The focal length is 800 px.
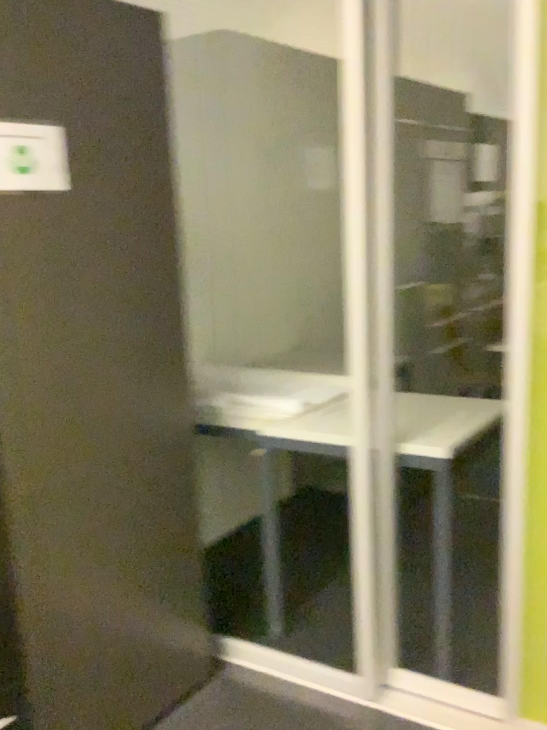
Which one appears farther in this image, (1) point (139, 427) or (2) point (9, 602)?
(1) point (139, 427)

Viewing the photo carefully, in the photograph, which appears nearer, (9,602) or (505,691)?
(9,602)

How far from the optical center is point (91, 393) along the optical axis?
1912mm

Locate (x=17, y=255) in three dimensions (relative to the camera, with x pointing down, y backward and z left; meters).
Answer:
(-0.24, -1.71, 0.55)

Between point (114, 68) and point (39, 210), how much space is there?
1.58 feet

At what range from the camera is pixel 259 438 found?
98.3 inches

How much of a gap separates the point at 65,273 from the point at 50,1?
0.60 meters

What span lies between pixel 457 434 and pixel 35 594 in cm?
123

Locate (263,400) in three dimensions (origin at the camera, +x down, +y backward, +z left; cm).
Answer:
(12, -272, 4)

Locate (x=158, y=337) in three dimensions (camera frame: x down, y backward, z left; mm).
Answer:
(-73, -2112, 304)

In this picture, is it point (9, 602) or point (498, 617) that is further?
point (498, 617)

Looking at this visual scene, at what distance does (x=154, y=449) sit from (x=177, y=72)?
169 cm

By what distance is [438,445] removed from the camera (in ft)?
7.30

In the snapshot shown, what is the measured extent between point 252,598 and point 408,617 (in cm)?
59

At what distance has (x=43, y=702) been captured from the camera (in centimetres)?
178

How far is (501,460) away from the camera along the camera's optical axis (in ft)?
6.96

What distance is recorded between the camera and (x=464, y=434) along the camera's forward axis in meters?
2.33

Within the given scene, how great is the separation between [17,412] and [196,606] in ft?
3.32

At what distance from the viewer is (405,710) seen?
2.21m

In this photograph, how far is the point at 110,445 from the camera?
1997 millimetres

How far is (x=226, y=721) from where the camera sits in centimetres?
218
